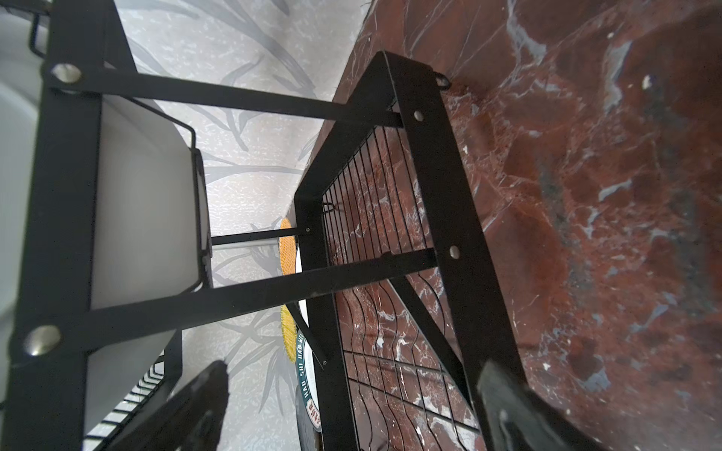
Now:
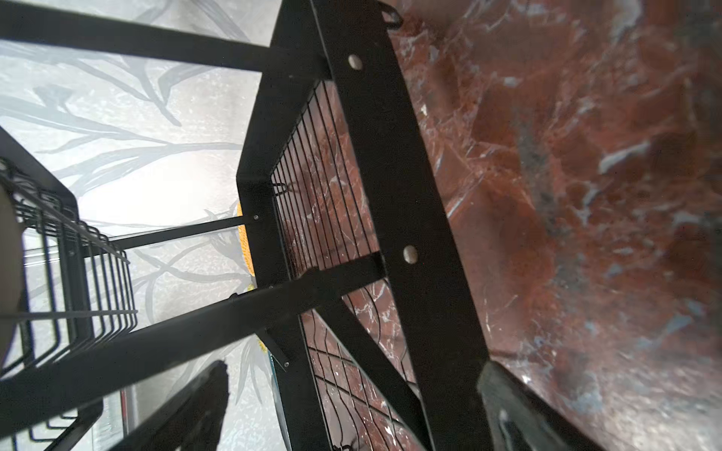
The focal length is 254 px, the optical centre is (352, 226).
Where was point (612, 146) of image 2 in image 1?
[606, 182]
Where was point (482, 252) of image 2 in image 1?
[510, 260]
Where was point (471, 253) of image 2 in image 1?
[501, 261]
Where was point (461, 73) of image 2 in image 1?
[496, 125]
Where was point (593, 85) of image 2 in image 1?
[592, 140]
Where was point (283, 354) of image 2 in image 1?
[323, 353]
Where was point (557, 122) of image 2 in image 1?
[568, 164]
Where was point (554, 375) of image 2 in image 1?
[569, 360]
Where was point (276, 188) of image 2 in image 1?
[326, 207]
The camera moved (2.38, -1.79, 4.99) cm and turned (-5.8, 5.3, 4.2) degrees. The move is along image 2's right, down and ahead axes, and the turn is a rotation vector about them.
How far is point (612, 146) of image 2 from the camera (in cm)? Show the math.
Same point in image 1: (606, 182)
Lens distortion: small
With the camera's turn undone = (606, 182) rotated by (5.8, -5.3, -4.2) degrees = (564, 143)
Shift in x = 564 - 612 = -48 px
Pixels from centre = 564 - 352 = 212 px
Depth = (focal length * move right - pixels from centre * move ahead) / shift = (254 * 2.38 - 212 * 4.99) / (-48) = (604.52 - 1057.88) / (-48) = -453.36 / (-48) = 9.4 cm
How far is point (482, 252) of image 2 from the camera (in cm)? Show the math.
Same point in image 1: (510, 260)
Lens distortion: small
With the camera's turn undone = (510, 260) rotated by (5.8, -5.3, -4.2) degrees = (479, 223)
Shift in y = 223 - 252 = -29 px
Pixels from centre = 223 - 226 = -3 px
Depth = (focal length * move down - pixels from centre * move ahead) / shift = (254 * (-1.79) - (-3) * 4.99) / (-29) = (-454.66 - (-14.97)) / (-29) = -439.69 / (-29) = 15.2 cm
